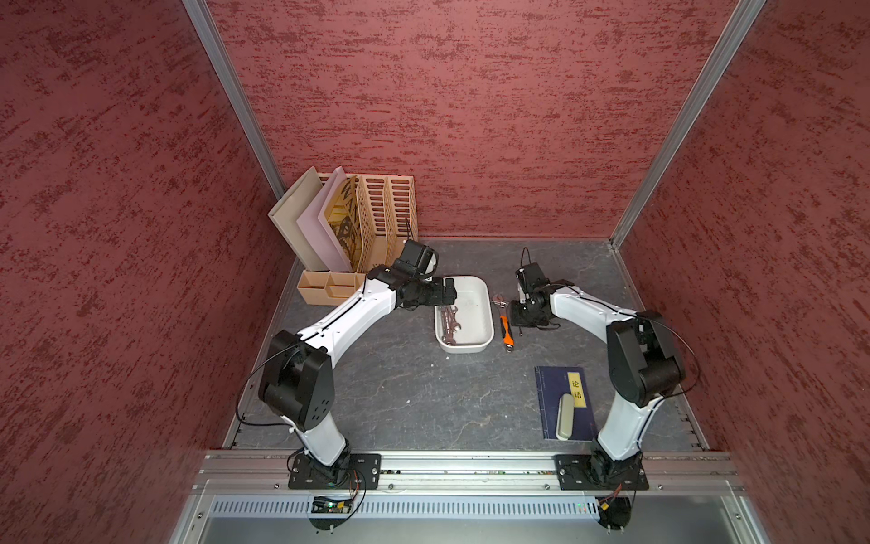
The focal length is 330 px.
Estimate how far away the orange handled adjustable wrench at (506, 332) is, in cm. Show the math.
Opposite edges: (503, 315), (510, 350)
Real span ≈ 10.6 cm
Span in pixels = √((510 − 503)² + (350 − 315)²) = 36 px
Depth = focal length × real span ÷ span in pixels = 330 × 10.6 ÷ 36 = 97.2 cm
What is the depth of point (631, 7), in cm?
72.0
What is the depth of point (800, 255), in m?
0.626
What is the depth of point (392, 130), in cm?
93.6
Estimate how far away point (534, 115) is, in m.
0.905
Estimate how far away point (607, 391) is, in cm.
88.1
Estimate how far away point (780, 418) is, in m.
0.661
